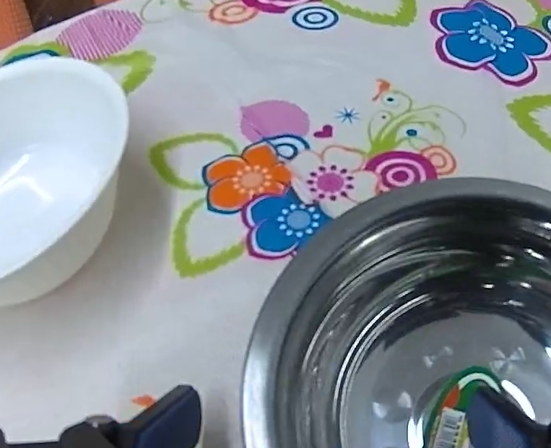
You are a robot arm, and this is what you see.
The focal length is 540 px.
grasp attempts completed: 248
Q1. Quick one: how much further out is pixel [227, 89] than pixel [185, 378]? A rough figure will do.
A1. 87mm

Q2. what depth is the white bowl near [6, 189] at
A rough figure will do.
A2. 228mm

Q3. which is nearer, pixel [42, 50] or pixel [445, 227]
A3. Pixel [445, 227]

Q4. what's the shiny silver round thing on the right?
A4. It's a metal bowl.

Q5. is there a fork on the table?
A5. No, there's no fork in view.

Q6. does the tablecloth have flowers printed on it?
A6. Yes, colorful ones.

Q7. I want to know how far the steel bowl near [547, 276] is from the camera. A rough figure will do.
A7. 159mm

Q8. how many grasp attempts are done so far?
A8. 248 grasp attempts are done.

